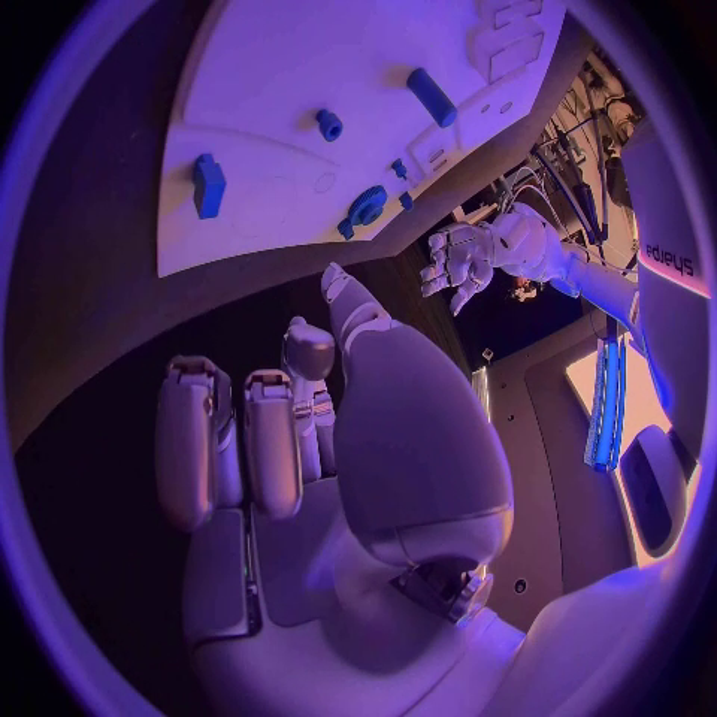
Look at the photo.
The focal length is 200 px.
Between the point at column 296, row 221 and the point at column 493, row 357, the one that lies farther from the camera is the point at column 493, row 357.
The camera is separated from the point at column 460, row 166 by 1.0 feet.
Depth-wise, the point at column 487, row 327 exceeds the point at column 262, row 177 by 7.7 feet.
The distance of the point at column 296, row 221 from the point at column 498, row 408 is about 8.3 feet.
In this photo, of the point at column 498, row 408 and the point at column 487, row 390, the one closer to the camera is the point at column 498, row 408.
